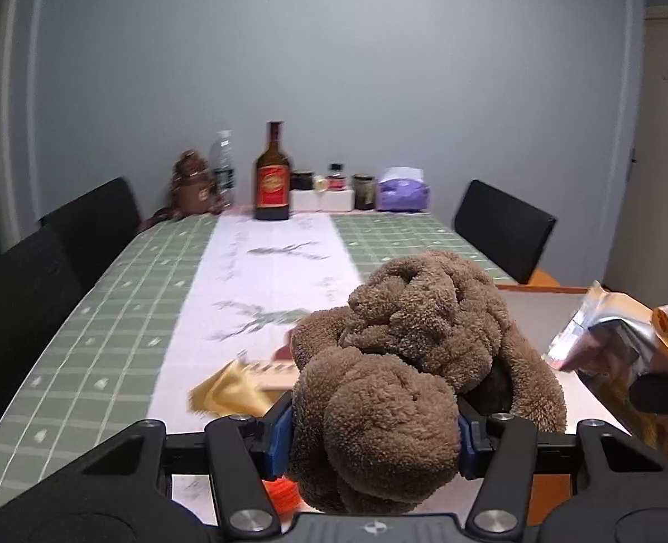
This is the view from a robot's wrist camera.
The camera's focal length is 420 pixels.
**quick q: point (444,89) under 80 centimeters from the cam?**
No.

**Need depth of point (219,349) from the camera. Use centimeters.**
51.6 centimeters.

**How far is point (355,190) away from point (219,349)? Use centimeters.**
78.5 centimeters.

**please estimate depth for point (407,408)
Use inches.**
4.3 inches.

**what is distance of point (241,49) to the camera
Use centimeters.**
104.4 centimeters.

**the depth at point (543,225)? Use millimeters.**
774 millimeters.

